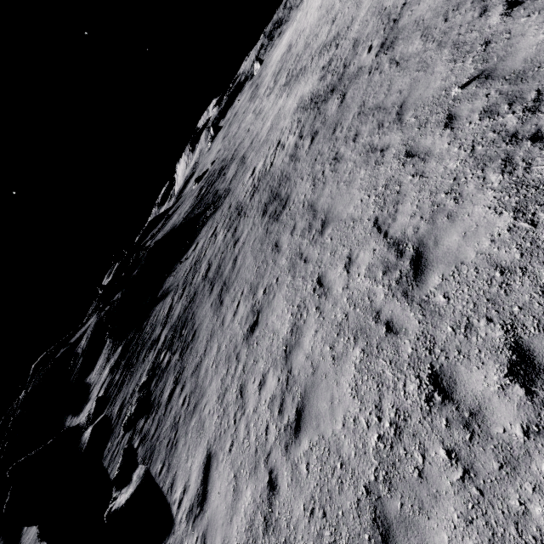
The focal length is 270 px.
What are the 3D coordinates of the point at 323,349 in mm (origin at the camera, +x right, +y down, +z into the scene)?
(1210, 1830, 6398)

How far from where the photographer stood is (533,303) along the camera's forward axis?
12.1 ft

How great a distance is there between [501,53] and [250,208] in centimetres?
1275

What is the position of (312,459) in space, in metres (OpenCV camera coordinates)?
(0.78, 3.62, 5.26)

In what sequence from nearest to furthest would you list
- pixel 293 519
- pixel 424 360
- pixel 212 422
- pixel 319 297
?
1. pixel 424 360
2. pixel 293 519
3. pixel 319 297
4. pixel 212 422

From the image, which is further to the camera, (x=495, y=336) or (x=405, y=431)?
(x=405, y=431)

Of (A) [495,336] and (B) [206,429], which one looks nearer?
(A) [495,336]

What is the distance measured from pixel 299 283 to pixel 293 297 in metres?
0.50

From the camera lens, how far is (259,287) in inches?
421

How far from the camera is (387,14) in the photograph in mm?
13516

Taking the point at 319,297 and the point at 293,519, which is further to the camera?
the point at 319,297

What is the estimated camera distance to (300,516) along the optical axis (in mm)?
4906

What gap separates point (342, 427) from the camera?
5.08 metres

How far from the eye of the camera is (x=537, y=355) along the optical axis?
134 inches

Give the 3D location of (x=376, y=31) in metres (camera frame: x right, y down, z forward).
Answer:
(5.25, -12.15, 13.72)

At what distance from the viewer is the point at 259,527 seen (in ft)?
18.0

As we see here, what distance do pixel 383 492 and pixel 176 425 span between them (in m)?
9.03

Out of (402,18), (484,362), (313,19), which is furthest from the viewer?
(313,19)

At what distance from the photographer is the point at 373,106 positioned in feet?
33.3

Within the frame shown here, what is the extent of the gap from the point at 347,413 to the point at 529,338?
10.1 feet

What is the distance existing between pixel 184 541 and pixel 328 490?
5320 mm

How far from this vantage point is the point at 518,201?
4449mm

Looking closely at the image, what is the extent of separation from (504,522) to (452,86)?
8.89 m
